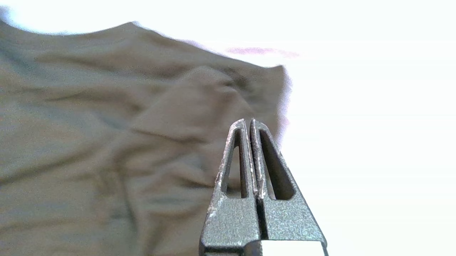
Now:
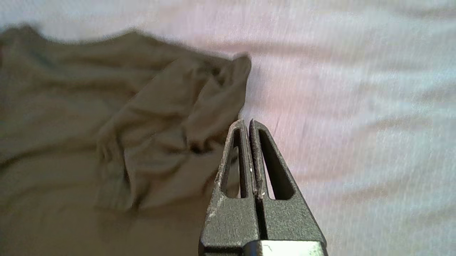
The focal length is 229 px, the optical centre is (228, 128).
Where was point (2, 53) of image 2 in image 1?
out of view
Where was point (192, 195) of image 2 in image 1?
hidden
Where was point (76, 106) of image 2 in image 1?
[61, 121]
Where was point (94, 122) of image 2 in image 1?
[88, 145]
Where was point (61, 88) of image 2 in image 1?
[41, 96]
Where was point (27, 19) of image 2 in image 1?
out of view
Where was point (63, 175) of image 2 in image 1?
[52, 210]
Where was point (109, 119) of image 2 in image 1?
[106, 140]
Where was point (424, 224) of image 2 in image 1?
out of view
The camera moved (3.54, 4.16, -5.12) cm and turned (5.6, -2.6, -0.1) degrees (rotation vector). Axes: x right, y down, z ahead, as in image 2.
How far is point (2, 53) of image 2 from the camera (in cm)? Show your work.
In image 1: out of view, so can't triangulate
Depth by eye ≈ 32.5 cm
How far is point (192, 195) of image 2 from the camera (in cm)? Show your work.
In image 1: hidden, so can't triangulate
Depth by eye ≈ 22.7 cm
